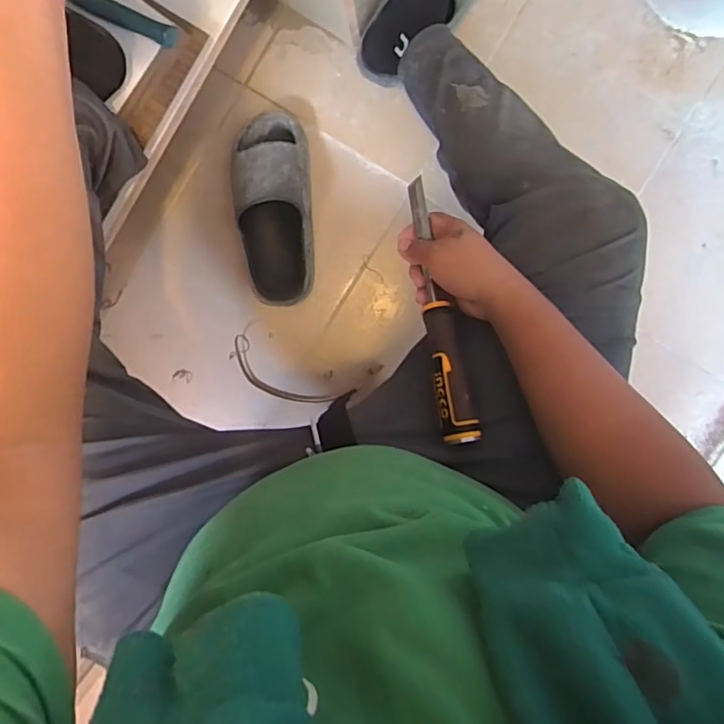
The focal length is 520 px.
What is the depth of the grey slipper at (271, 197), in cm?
77.5
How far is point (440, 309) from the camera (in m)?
0.492
